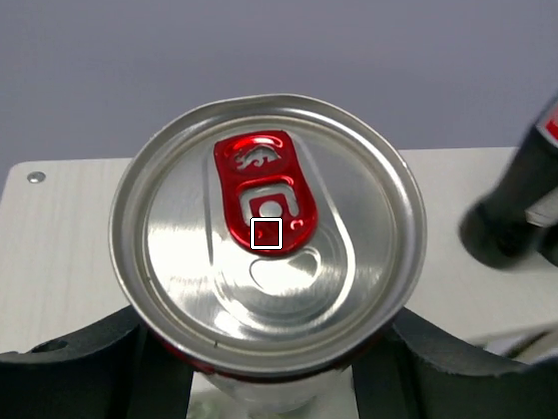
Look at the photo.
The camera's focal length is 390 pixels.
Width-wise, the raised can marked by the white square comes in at seven centimetres.
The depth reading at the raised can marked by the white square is nine centimetres.
